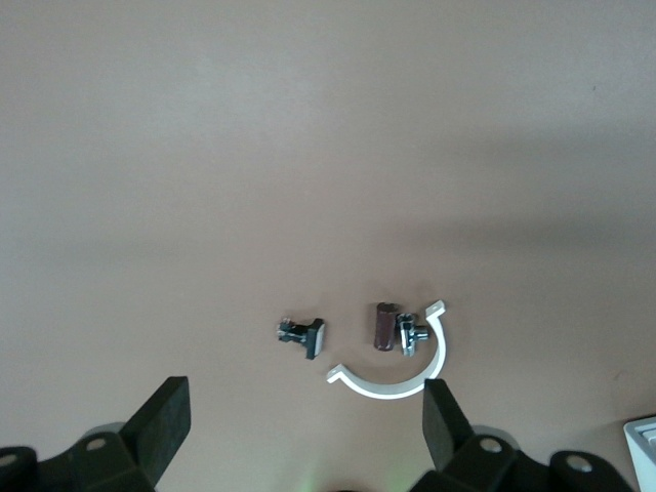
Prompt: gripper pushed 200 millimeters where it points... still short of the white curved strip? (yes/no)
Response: yes

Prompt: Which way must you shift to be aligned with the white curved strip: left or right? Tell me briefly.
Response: Confirmed: right.

